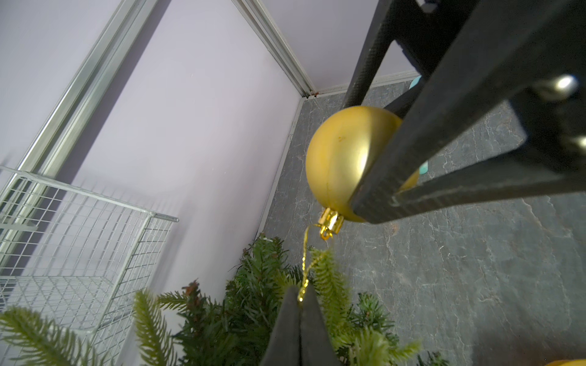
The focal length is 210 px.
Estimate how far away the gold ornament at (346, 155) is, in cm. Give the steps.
Actual size ≈ 5.6 cm
Endpoints: (320, 227), (365, 106)
Size in the image = √((365 - 320)² + (227 - 106)²) = 129 px
Depth = focal length · actual size / size in the image = 210 · 5.6 / 129 = 9.1 cm
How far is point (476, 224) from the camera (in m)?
0.306
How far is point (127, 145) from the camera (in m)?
0.332
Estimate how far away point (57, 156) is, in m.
0.256
